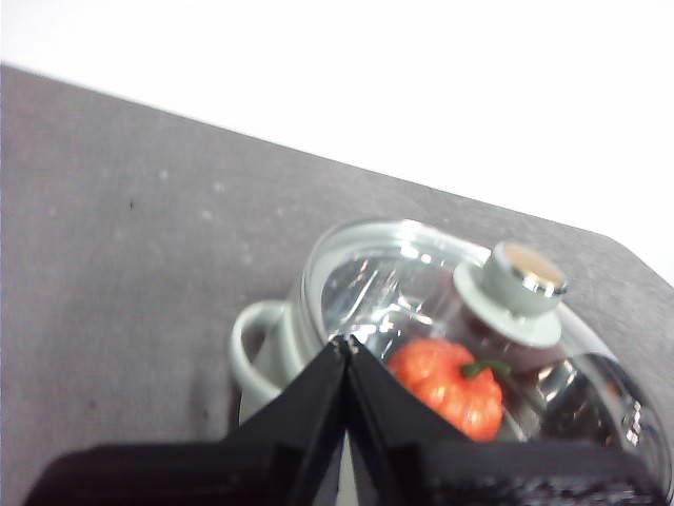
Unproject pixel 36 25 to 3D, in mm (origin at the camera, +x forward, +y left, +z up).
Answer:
(629, 407, 301)

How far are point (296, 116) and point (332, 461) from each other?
743mm

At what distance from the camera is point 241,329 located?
248mm

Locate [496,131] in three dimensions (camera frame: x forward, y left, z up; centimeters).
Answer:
(90.9, -28.7, 23.2)

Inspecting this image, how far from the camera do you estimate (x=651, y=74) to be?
3.025 ft

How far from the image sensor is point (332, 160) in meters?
0.846

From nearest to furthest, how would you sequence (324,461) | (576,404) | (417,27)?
(324,461)
(576,404)
(417,27)

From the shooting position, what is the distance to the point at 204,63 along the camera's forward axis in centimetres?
70.6

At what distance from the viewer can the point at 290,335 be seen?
263 millimetres

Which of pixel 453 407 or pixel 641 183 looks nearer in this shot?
pixel 453 407

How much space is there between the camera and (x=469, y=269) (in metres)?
0.300

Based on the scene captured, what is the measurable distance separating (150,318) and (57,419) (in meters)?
0.109

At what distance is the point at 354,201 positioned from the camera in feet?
2.435

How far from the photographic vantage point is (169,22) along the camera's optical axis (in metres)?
0.661

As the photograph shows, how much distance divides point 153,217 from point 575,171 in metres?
0.875

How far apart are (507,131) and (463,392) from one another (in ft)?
2.390

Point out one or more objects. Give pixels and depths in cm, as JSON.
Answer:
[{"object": "pumpkin", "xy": [448, 385], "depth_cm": 30.4}]

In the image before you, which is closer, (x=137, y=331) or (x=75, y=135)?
(x=137, y=331)
